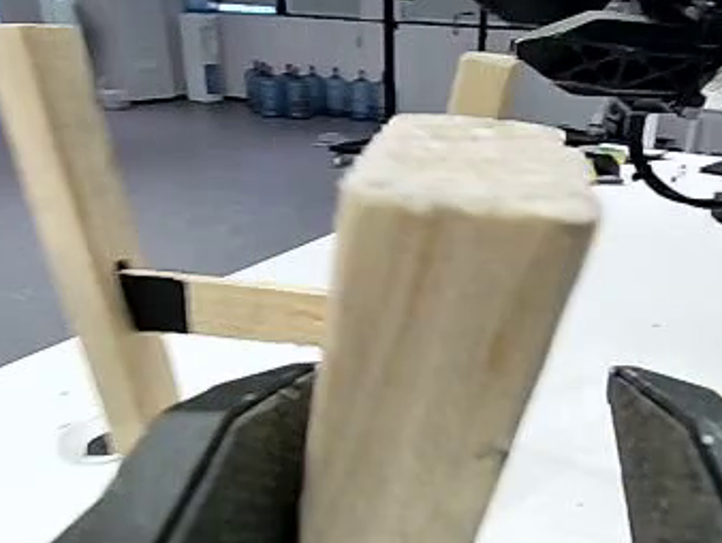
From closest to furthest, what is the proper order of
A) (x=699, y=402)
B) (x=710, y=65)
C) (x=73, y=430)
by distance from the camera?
(x=699, y=402) < (x=710, y=65) < (x=73, y=430)

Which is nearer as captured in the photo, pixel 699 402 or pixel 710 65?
pixel 699 402

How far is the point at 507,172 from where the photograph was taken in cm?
7.4

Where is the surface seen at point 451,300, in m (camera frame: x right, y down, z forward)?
(0.010, 0.003, 0.069)

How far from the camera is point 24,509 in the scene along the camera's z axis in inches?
14.52

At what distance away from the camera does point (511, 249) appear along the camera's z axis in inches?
2.61

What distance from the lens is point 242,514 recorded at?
2.84 inches

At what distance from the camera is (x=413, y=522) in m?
0.080

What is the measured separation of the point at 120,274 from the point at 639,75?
0.705 ft

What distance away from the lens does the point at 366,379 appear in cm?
7.4

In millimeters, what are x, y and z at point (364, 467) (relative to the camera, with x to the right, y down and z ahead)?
(0, 24, 77)

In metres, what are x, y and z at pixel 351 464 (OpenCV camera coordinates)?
(-0.001, 0.023, 0.078)

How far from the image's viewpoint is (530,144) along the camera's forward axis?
0.084m

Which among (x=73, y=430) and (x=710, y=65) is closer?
(x=710, y=65)

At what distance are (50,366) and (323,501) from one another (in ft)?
1.606

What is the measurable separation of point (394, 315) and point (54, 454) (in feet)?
1.324

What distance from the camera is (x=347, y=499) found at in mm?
79

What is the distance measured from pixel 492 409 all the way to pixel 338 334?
0.020 m

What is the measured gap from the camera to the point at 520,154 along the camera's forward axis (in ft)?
0.263

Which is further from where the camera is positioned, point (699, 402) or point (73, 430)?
point (73, 430)

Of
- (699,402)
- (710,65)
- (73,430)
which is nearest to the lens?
(699,402)

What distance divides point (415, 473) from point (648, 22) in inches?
9.95

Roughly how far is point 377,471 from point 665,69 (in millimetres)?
253
